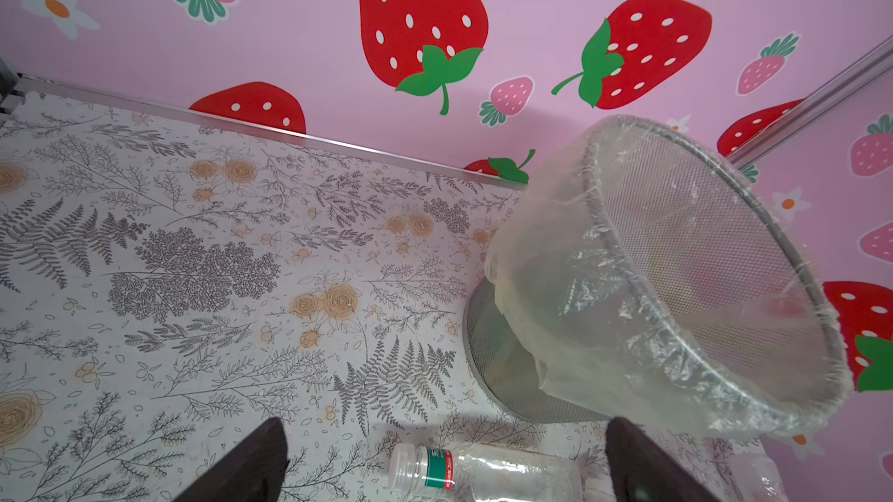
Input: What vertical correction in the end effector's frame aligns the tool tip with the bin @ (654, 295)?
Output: Down 2.9 centimetres.
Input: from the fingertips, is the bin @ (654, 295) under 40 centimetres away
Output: Yes.
